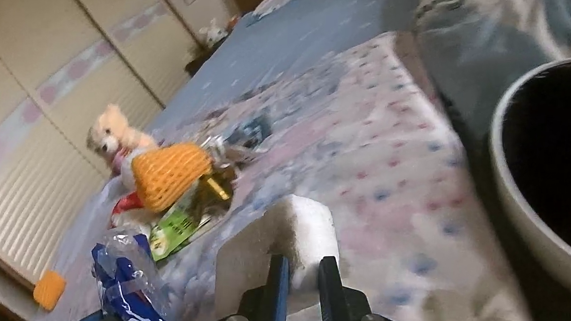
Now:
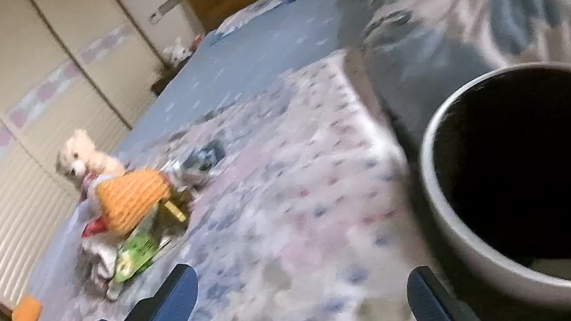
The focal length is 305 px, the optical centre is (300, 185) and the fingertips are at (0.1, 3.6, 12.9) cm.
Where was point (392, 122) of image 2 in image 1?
[447, 107]
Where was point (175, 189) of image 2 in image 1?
[217, 165]
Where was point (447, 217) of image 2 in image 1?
[523, 208]
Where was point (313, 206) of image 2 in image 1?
[374, 189]
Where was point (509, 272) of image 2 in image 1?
out of view
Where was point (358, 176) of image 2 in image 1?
[422, 160]
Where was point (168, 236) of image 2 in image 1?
[208, 215]
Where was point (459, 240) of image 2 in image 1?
[535, 233]
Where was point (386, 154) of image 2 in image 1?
[448, 138]
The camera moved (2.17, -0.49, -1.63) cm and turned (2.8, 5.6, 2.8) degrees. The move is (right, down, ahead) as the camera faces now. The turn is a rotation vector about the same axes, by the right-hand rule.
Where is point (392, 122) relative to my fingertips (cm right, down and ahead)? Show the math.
Same point in image 1: (447, 107)
Lens distortion: too large to triangulate
Estimated depth: about 34.2 cm
Right of the camera: about 10.8 cm
Down from the camera: about -7.5 cm
From the fingertips = (right, down, depth) - fingertips = (10.8, -7.5, 34.2) - (0.1, 3.6, 12.9) = (10.7, -11.1, 21.3) cm
Is that point where the fingertips would close? no
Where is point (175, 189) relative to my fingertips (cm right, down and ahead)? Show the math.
Same point in image 1: (217, 165)
Lens distortion: too large to triangulate
Estimated depth: about 32.0 cm
Right of the camera: about -14.0 cm
Down from the camera: about 0.4 cm
From the fingertips = (right, down, depth) - fingertips = (-14.0, 0.4, 32.0) - (0.1, 3.6, 12.9) = (-14.1, -3.2, 19.1) cm
Is that point where the fingertips would close? no
